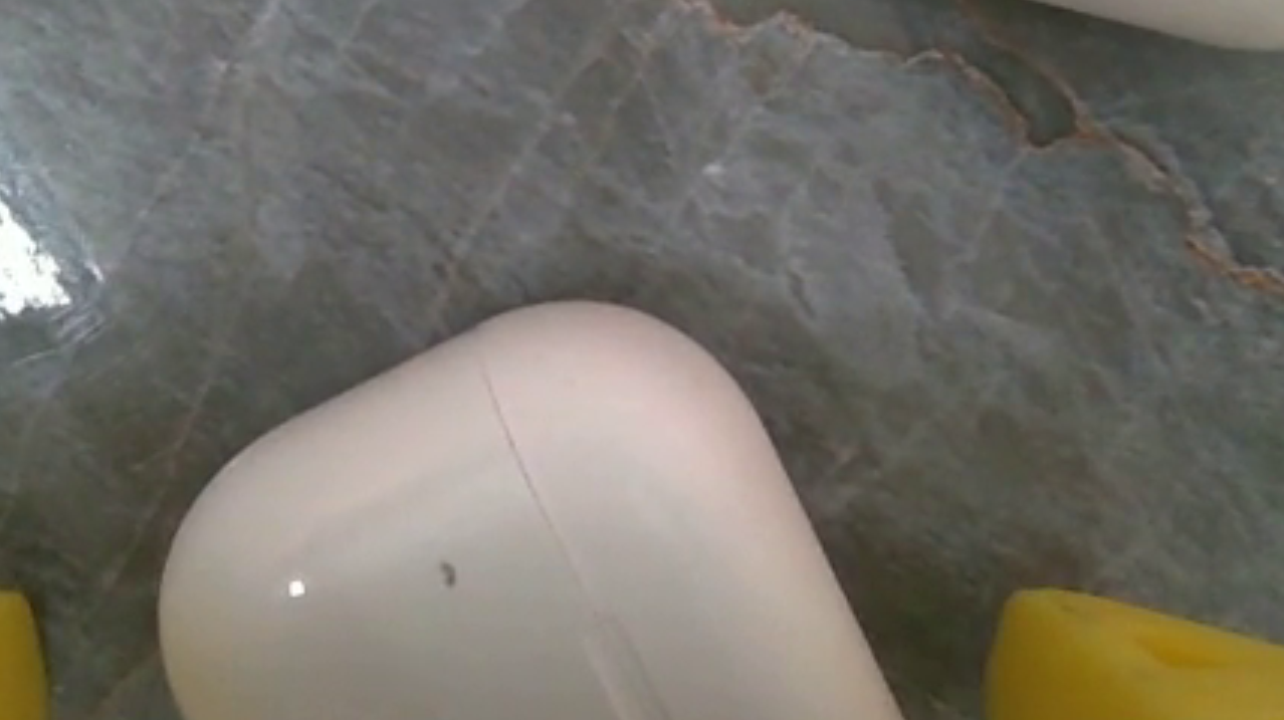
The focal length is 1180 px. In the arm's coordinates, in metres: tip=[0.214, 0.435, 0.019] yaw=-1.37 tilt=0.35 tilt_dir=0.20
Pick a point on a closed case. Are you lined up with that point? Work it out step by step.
Closed case: pixel (562, 634)
Going straight down, the gripper lands at: (514, 644)
Error right in the image ≈ 0.003 m
Error up in the image ≈ 0.011 m
Image right, in the arm's axes = (cos(yaw), sin(yaw)) = (cos(-1.37), sin(-1.37)) = (0.199, -0.980)
Image up, in the arm's axes = (-sin(yaw), cos(yaw)) = (0.980, 0.199)
Move = error right × image right + error up × image up = 0.003 × (0.199, -0.980) + 0.011 × (0.980, 0.199) = (0.011, -0.001) m
Goal = tip + move = (0.214, 0.435) + (0.011, -0.001) = (0.225, 0.434) m
Distance to move = √(0.011² + (-0.001)²) = 0.011 m
Lined up (within 0.02 m)? 0.011 < 0.02, so yes
